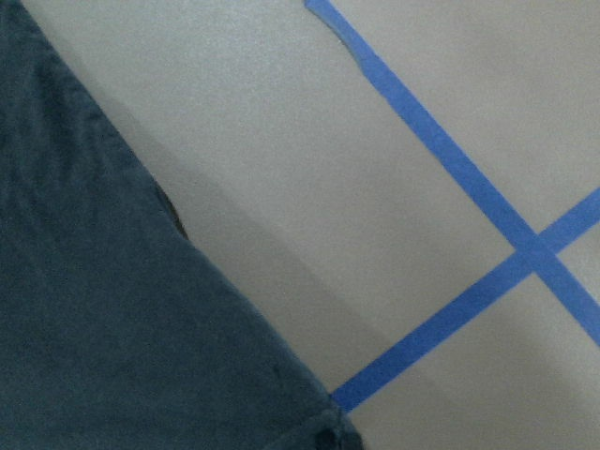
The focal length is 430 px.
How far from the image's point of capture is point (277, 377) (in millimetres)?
172

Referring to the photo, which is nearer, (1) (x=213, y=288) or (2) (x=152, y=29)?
(1) (x=213, y=288)

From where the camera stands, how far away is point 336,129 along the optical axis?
0.609 ft

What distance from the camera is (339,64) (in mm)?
189

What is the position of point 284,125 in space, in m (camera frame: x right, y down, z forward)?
(-0.007, -0.043, 0.189)

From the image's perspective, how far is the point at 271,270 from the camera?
0.183 metres

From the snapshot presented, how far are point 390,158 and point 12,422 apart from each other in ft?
0.649

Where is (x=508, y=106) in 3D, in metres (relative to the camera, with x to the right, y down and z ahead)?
(0.084, -0.048, 0.176)

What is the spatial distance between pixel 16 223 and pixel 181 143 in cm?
8.4

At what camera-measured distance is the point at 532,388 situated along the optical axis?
0.535 feet

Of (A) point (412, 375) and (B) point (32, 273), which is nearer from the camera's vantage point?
(A) point (412, 375)

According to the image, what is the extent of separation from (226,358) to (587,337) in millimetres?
139

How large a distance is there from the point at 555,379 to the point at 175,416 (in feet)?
0.488

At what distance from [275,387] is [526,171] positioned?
13.2cm

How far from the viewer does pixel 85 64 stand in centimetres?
20.8

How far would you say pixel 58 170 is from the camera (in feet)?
0.646

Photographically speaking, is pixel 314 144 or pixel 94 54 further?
pixel 94 54

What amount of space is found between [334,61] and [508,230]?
0.101 m

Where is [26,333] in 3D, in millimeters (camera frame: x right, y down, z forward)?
(-123, 49, 193)

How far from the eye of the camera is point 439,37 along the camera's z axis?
184mm

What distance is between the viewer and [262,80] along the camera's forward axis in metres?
0.193
